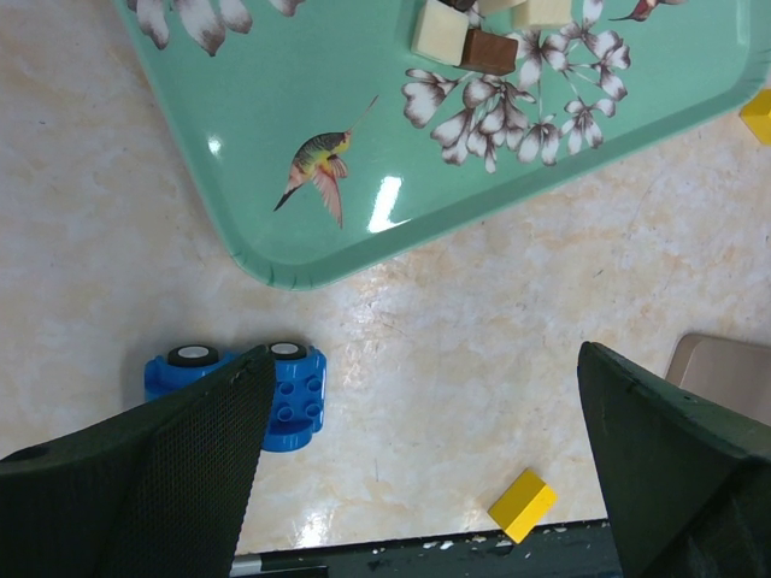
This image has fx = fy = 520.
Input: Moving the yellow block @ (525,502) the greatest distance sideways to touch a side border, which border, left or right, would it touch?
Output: Left.
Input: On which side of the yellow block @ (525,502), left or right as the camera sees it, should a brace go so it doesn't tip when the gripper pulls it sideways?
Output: Left.
